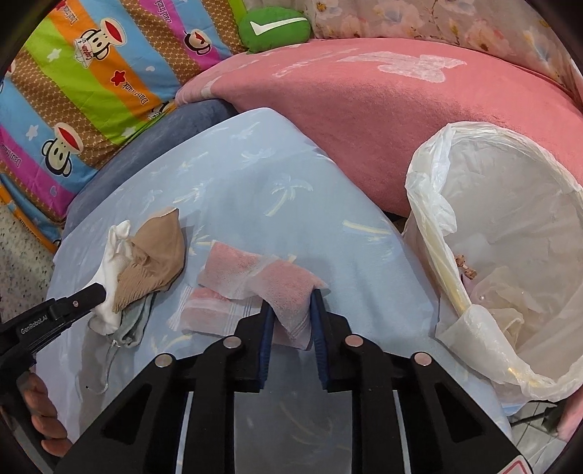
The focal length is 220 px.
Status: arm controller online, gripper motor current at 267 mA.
<question>Determine whether the spot located at (383,109) is positioned at a distance of less than 56 centimeters from the camera. Reply YES or NO.</question>
<answer>YES</answer>
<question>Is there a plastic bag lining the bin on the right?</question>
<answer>Yes, a whitish plastic bag lines it.</answer>
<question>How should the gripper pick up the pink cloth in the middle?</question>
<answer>Pinch a raised fold and lift gently.</answer>
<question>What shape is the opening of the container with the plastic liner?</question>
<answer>The opening looks round.</answer>
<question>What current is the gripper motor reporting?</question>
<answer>The gripper motor is reporting 267 mA.</answer>
<question>Quick one: the point at (374,156) or the point at (332,337), which is farther out from the camera?</question>
<answer>the point at (374,156)</answer>
